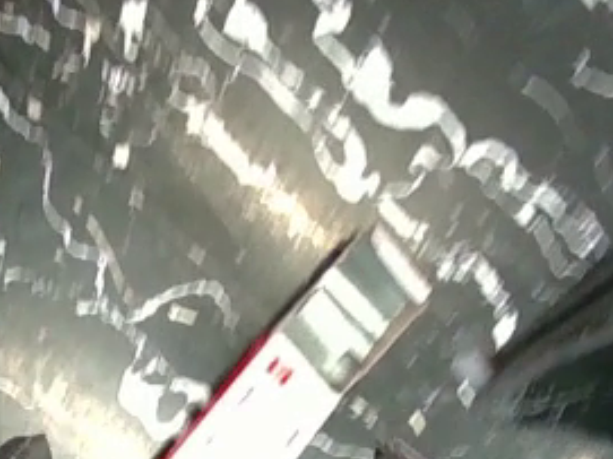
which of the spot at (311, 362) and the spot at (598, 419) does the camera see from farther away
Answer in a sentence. Between the spot at (311, 362) and the spot at (598, 419), the greater distance from the camera belongs to the spot at (311, 362).
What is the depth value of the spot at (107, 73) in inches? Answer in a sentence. The spot at (107, 73) sits 13.5 inches from the camera.
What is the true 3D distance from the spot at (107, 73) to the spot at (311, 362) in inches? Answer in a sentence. The direct distance between the spot at (107, 73) and the spot at (311, 362) works out to 5.4 inches.
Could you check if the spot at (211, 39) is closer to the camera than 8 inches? no
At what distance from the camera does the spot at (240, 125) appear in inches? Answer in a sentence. The range from the camera to the spot at (240, 125) is 14.4 inches.
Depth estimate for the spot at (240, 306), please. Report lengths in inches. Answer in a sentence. In this image, the depth of the spot at (240, 306) is roughly 13.8 inches.
